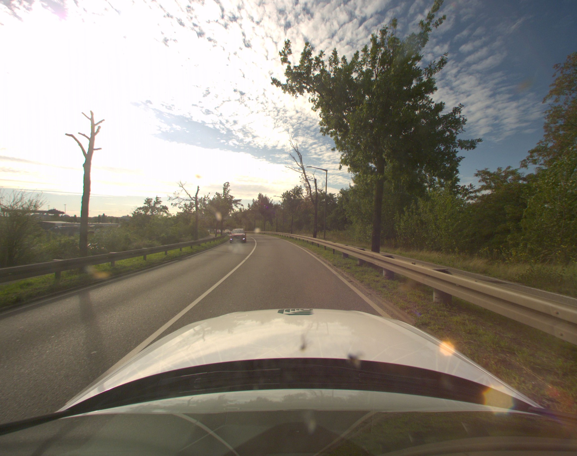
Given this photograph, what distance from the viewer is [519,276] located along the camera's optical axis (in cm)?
593

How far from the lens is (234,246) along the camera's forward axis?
2065cm

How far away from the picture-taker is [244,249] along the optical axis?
17.9 metres

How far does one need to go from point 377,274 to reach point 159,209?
3518cm

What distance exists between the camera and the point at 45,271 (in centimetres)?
553

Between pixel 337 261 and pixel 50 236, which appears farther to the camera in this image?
pixel 50 236

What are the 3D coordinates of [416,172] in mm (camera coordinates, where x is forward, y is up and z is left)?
(8516, 2105, -4895)

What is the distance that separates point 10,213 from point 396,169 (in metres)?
14.3

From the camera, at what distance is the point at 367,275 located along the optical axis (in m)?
6.10

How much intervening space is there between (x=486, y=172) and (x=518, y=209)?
11.2 ft

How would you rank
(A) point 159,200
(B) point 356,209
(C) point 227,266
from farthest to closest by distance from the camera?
1. (A) point 159,200
2. (B) point 356,209
3. (C) point 227,266

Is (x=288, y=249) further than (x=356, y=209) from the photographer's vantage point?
No

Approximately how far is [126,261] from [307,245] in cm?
1168

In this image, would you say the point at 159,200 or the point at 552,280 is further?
the point at 159,200

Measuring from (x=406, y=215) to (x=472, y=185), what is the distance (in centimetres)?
1322

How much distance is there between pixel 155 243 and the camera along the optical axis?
17.8 meters

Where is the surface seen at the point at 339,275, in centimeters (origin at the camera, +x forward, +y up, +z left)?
(684, -152, -148)

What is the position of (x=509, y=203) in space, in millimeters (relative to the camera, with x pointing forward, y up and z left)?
(14240, 1532, -14301)

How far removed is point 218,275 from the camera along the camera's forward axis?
24.0 feet

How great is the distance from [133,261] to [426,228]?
55.2 ft

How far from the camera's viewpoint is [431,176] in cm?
634

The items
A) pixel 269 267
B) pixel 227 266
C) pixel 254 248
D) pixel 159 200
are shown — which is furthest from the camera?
pixel 159 200

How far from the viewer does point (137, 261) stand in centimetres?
980
